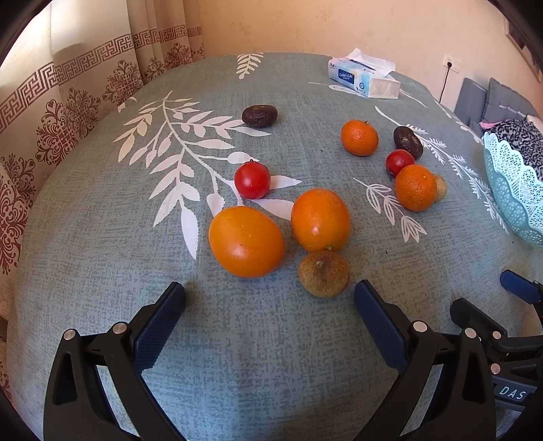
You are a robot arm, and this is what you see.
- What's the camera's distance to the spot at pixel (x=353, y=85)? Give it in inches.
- 11.7 inches from the camera.
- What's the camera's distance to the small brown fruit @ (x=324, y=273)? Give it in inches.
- 3.9 inches from the camera.
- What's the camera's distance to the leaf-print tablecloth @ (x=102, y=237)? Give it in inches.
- 5.2 inches from the camera.
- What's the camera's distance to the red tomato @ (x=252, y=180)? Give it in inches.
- 5.6 inches from the camera.
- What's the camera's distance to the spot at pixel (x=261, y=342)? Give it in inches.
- 3.7 inches from the camera.
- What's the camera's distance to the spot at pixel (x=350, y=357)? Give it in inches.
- 3.4 inches from the camera.
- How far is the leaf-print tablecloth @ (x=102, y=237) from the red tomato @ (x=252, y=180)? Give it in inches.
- Around 5.3 inches.
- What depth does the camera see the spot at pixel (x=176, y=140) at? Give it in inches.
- It's roughly 8.2 inches from the lens.
